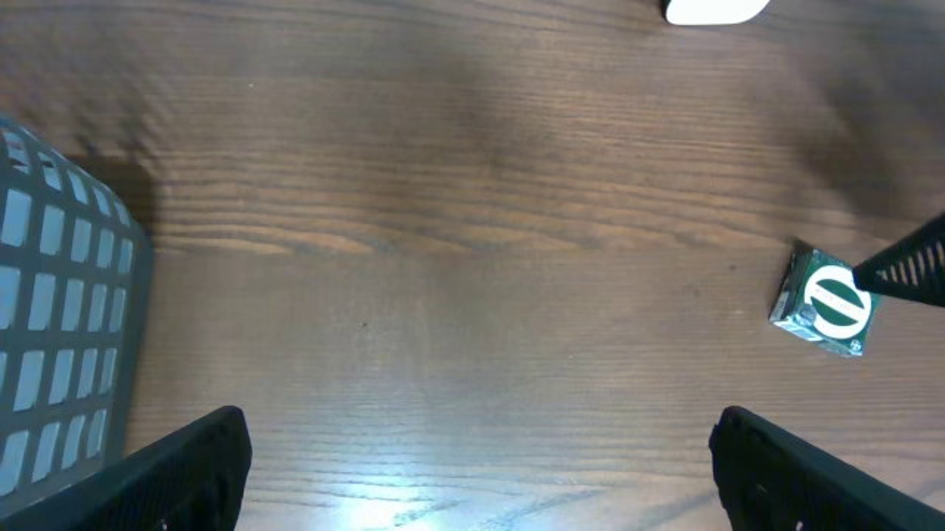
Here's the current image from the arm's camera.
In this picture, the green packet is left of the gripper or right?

right

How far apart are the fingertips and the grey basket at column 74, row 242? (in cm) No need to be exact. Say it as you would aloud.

twenty-six centimetres

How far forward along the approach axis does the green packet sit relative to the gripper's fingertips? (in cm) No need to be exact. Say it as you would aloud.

twenty-four centimetres

